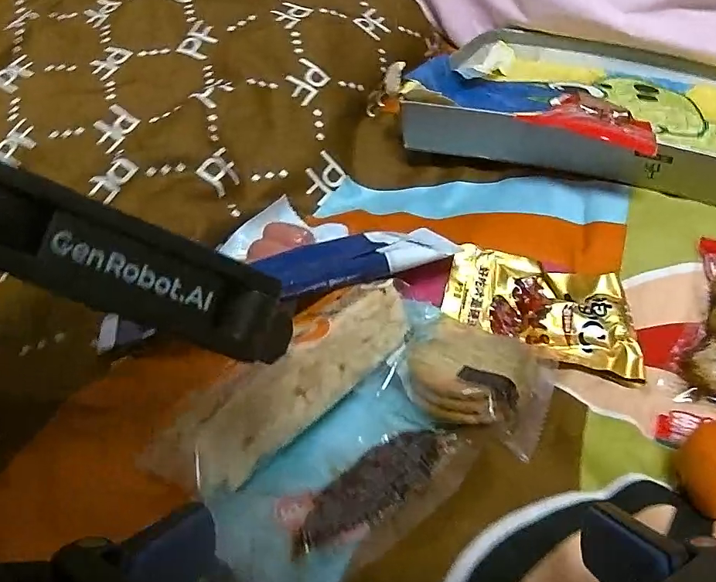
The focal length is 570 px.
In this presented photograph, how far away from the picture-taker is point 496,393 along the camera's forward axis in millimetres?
218

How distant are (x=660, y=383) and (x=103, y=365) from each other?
258 millimetres

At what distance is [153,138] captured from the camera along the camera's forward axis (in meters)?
0.354

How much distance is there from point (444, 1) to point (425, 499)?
0.502m

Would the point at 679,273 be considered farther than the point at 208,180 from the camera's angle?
No

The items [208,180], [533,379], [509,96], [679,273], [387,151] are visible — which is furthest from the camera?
[509,96]

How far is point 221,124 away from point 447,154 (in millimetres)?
158

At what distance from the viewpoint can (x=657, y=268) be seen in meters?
0.282

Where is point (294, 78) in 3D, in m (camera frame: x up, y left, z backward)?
(0.154, 0.046, -0.393)

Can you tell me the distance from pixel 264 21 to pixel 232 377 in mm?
315

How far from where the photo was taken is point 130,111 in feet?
1.248

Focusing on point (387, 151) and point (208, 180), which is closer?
point (208, 180)

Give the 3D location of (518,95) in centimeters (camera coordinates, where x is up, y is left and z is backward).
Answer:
(17.3, -13.5, -46.4)

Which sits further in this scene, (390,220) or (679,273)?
(390,220)

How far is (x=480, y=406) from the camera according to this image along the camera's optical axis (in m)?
0.219

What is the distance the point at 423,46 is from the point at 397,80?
0.444ft

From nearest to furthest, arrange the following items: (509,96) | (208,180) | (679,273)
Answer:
(679,273) → (208,180) → (509,96)

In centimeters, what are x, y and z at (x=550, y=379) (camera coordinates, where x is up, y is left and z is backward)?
(-3.7, -8.4, -23.8)

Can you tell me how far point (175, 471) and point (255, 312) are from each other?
0.094 metres

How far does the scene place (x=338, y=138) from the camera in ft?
1.306

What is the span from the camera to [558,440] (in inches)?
8.47

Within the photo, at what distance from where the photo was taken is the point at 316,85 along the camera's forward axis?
394 millimetres

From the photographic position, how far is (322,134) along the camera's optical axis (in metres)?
0.390
